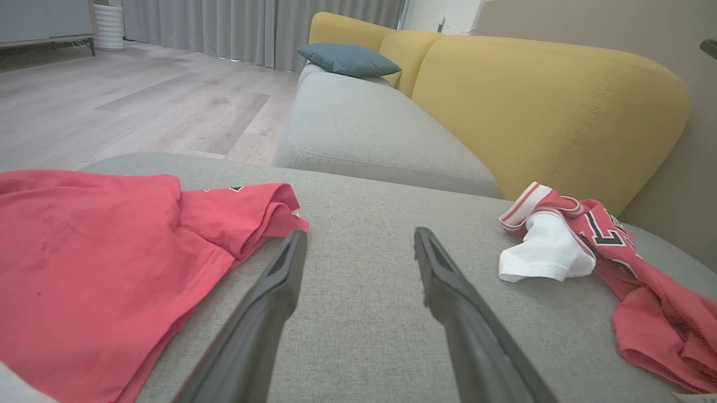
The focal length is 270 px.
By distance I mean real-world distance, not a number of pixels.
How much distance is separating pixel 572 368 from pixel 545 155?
1.820 feet

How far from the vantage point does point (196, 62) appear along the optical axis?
104.02 inches

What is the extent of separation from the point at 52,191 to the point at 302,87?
1.048 meters

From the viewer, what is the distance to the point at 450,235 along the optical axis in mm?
333

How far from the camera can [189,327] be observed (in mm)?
181

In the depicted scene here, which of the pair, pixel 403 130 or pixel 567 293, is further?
pixel 403 130

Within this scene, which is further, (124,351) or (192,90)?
(192,90)

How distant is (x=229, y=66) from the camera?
2.781m

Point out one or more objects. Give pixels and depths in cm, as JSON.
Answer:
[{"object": "blue cushion", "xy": [347, 60], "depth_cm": 150.0}, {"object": "yellow backrest", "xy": [549, 112], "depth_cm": 62.5}]

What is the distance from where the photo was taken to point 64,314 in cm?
15.6

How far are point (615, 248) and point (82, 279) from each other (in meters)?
0.475

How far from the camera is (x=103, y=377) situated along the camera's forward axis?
0.140 metres

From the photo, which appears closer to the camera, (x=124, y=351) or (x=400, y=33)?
(x=124, y=351)

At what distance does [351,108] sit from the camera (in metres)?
0.839

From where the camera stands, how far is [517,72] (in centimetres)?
74.9

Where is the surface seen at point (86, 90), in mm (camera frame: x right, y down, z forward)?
(-1541, -700, 1465)

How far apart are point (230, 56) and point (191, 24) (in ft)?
1.602

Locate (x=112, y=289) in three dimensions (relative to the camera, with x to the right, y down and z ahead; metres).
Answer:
(-0.160, 0.049, 0.172)
